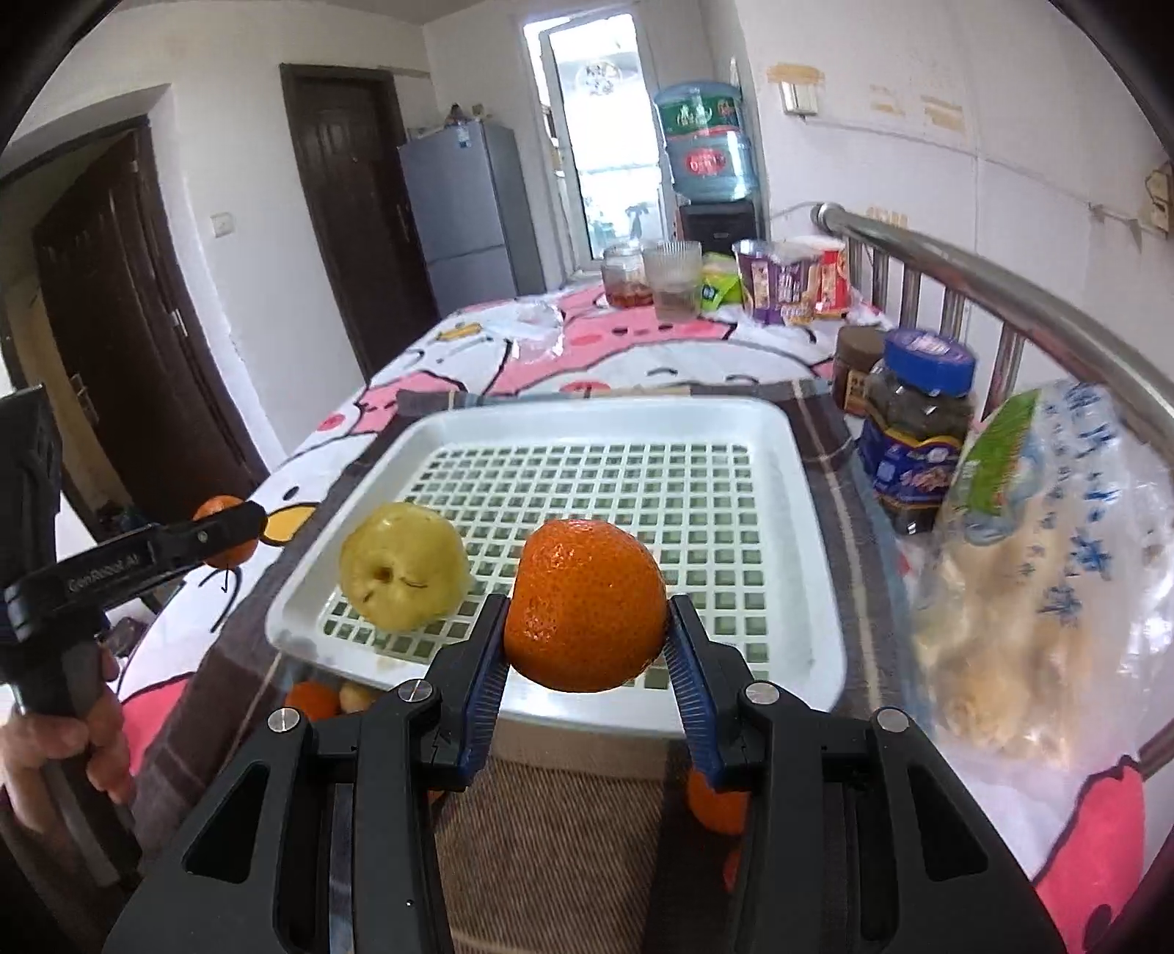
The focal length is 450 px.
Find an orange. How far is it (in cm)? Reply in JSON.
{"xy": [585, 624], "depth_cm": 9.3}
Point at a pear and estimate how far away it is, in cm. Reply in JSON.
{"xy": [401, 564], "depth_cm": 20.4}
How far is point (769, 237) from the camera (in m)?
0.99
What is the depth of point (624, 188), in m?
2.52
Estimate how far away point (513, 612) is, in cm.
10.1
